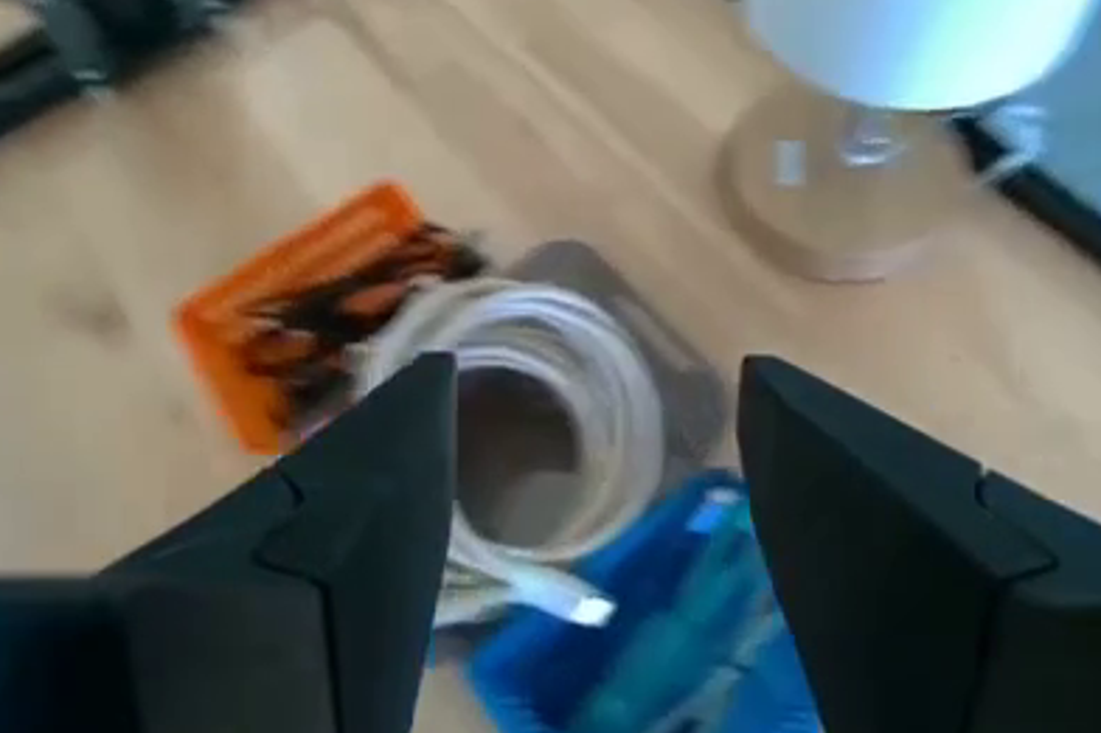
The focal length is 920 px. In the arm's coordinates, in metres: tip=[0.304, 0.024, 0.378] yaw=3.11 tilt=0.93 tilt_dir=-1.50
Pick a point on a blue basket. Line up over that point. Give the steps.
Blue basket: pixel (540, 664)
Spot straight below the gripper: (644, 697)
Offset right in the image: about -0.049 m
Offset up in the image: about 0.015 m
Image right, in the arm's axes = (cos(yaw), sin(yaw)) = (cos(3.11), sin(3.11)) = (-1.000, 0.032)
Image up, in the arm's axes = (-sin(yaw), cos(yaw)) = (-0.032, -1.000)
Move = offset right * image right + offset up * image up = -0.049 * (-1.000, 0.032) + 0.015 * (-0.032, -1.000) = (0.049, -0.017) m
New position = tip + move = (0.304, 0.024) + (0.049, -0.017) = (0.353, 0.007) m
Length of the move = sqrt(0.049^2 + (-0.017)^2) = 0.052 m
Lined up already (within 0.02 m)? 0.052 >= 0.02, so no
